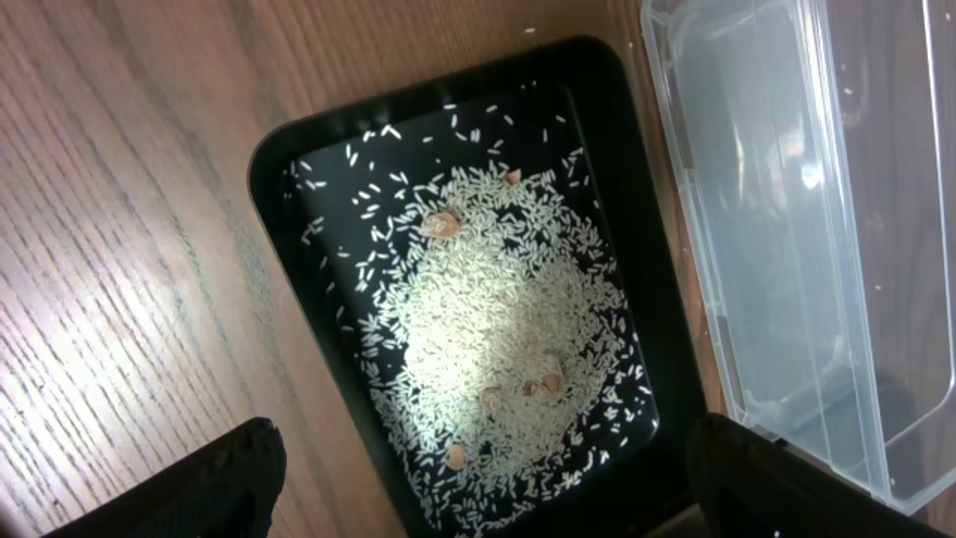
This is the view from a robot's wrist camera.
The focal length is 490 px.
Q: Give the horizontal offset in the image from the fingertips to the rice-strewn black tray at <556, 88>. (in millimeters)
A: right by 43 mm
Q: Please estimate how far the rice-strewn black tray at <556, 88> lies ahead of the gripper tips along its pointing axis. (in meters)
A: around 0.22 m
